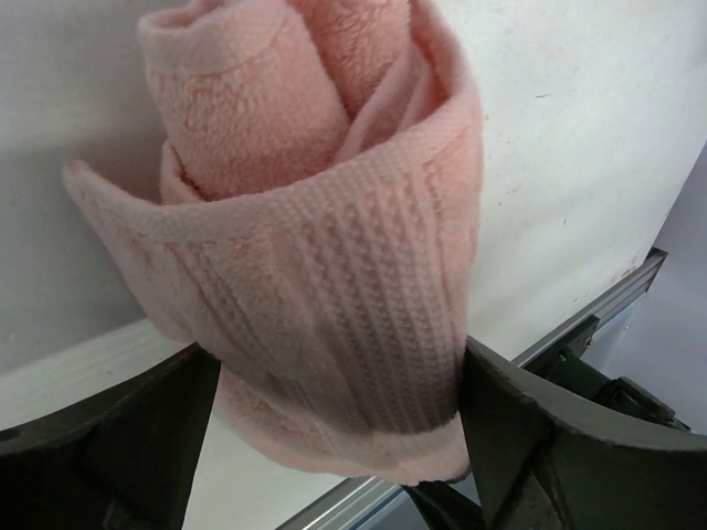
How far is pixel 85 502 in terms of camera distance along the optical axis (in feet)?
0.240

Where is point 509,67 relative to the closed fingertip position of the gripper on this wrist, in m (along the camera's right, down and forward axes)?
(0.083, -0.125, 0.065)

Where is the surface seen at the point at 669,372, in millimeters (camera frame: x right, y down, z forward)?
(515, 174, 709)

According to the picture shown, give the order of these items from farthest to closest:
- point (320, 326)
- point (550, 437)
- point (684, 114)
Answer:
1. point (684, 114)
2. point (320, 326)
3. point (550, 437)

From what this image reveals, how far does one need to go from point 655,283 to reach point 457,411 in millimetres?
698

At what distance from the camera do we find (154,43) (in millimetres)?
84

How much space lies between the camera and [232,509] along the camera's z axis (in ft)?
0.836

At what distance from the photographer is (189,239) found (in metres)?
0.087

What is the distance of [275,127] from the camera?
0.306 ft

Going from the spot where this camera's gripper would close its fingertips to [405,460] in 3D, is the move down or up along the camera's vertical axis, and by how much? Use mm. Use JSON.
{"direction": "down", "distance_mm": 40}

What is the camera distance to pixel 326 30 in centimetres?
9.3

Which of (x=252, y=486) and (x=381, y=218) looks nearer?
(x=381, y=218)

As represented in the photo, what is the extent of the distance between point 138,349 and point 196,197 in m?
0.087

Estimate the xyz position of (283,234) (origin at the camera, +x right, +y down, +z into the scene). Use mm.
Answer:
(-15, -7, 85)

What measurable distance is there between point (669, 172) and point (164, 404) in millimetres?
554

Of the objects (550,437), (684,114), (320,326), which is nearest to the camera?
(550,437)

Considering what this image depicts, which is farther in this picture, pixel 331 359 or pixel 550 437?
pixel 331 359

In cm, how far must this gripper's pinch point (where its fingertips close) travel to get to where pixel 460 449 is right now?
5.8

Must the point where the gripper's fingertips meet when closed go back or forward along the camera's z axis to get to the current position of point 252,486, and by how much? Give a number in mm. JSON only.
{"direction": "forward", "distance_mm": 108}

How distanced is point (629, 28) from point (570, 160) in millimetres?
85

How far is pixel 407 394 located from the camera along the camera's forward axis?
0.119 meters

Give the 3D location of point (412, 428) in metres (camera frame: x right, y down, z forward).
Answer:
(0.016, 0.049, 0.130)

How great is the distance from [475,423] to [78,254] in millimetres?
129

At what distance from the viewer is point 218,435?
213mm

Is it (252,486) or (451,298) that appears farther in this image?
(252,486)

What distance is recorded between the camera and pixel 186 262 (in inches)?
3.62
